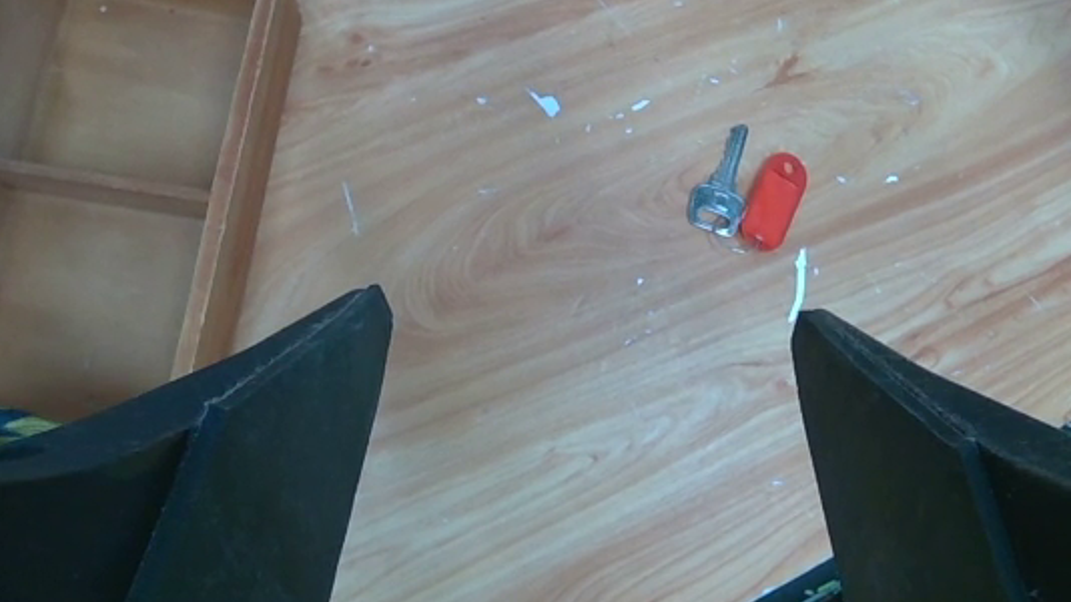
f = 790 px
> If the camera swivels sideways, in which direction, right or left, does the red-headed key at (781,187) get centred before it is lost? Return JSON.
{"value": "right"}
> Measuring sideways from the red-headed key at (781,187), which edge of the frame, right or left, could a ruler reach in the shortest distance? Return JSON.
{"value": "right"}
